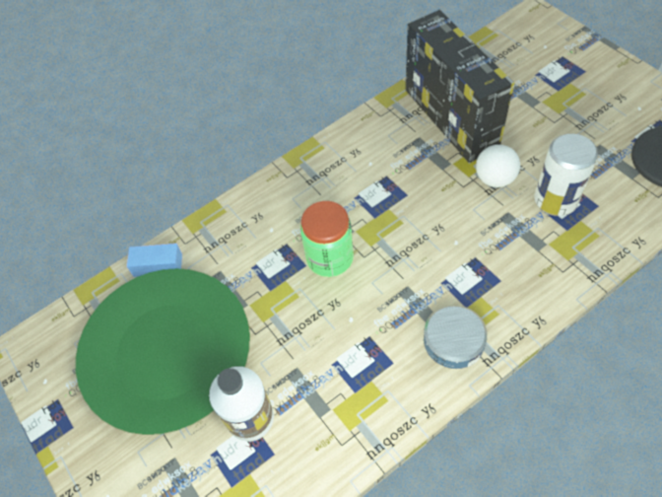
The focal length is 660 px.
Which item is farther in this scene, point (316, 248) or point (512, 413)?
point (512, 413)

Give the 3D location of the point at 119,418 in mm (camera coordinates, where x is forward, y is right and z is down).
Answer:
(905, -293, 236)

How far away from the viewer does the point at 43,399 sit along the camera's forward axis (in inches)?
37.24

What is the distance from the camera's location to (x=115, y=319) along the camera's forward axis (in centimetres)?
99.5

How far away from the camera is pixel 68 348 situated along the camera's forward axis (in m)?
0.99

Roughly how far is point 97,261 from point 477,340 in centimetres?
162.5

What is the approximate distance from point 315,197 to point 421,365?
13.18 inches

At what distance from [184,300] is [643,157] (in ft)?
2.48

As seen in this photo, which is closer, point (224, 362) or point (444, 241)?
point (224, 362)

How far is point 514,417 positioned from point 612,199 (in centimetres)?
94.6

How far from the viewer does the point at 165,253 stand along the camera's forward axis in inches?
40.40

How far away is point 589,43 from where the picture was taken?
1242 millimetres

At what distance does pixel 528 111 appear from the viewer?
3.829 feet

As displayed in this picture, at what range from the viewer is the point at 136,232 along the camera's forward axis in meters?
2.25

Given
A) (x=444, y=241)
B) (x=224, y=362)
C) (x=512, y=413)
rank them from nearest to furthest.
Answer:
(x=224, y=362) → (x=444, y=241) → (x=512, y=413)

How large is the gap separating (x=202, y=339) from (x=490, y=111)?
556 millimetres

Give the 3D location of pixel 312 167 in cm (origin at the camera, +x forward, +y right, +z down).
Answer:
(113.8, -3.2, -14.0)

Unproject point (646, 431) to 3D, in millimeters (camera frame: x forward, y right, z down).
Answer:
(1798, 830, 481)

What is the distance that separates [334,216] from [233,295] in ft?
0.64

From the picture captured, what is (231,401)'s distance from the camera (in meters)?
0.80

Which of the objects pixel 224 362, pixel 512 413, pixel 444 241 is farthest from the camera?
pixel 512 413

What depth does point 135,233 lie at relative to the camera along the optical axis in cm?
225.1

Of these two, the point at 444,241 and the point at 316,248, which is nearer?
the point at 316,248
